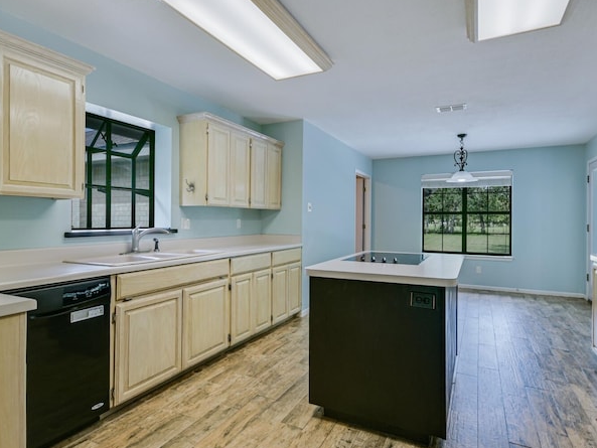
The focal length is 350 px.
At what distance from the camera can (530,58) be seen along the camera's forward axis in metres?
2.51

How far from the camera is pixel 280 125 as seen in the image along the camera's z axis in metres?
4.36

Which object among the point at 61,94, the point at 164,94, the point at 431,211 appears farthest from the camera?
the point at 431,211

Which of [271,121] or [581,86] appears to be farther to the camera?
[271,121]

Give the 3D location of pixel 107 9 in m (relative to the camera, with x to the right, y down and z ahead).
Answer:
(-1.09, -1.23, 2.02)

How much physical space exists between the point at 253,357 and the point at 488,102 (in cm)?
335

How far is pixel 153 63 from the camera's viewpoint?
273 cm

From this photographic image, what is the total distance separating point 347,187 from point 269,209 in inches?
67.9

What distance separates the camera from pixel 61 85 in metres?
2.08

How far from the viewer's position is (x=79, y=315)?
6.24 ft

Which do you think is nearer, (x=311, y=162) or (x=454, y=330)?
(x=454, y=330)

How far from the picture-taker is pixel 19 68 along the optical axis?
190 centimetres

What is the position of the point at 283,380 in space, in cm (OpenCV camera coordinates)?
(-11, 117, 263)

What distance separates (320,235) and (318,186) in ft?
2.11

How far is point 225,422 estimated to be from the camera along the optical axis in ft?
6.85

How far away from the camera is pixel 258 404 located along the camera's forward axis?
2.29 metres

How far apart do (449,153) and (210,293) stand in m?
5.01

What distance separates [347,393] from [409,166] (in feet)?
17.0

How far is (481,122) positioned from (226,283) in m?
3.53

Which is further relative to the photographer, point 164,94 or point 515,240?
point 515,240

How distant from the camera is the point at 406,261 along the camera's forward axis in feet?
8.14

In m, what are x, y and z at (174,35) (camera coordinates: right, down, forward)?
(-0.81, -1.23, 2.29)

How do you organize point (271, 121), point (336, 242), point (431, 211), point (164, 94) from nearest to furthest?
point (164, 94) → point (271, 121) → point (336, 242) → point (431, 211)
